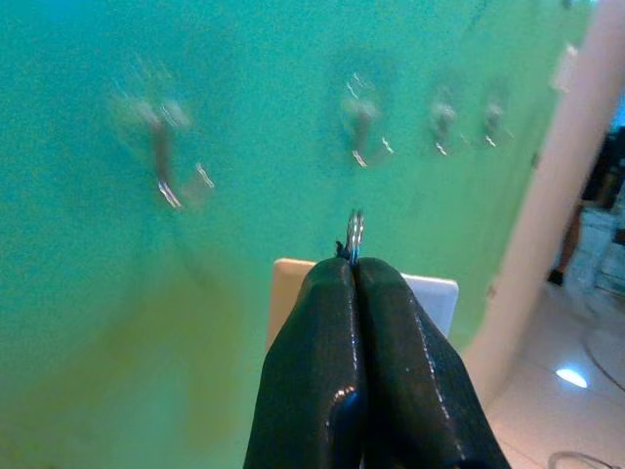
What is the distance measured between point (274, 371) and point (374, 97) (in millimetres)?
166

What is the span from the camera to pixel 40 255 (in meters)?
0.113

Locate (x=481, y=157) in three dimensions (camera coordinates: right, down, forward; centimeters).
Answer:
(14.6, -6.6, 34.4)

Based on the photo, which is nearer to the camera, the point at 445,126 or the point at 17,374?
the point at 17,374

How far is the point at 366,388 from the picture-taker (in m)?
0.061

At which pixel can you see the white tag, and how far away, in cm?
[435, 295], 11.0 cm

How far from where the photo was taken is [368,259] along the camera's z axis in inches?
3.85

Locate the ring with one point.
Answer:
(354, 234)

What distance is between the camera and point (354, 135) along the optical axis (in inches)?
7.78

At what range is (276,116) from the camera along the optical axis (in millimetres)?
159

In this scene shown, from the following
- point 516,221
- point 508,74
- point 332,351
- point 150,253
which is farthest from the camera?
point 516,221

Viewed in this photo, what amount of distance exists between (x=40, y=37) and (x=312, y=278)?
8.8 cm

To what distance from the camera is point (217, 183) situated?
14.7 centimetres

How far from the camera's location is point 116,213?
12.4 cm

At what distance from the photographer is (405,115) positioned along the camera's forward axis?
8.84 inches

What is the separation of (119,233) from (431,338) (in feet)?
0.338

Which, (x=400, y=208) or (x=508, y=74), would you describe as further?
(x=508, y=74)

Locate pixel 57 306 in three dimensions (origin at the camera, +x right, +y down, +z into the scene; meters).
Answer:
(-0.078, 0.022, 0.120)

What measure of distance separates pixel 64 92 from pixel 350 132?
123 millimetres
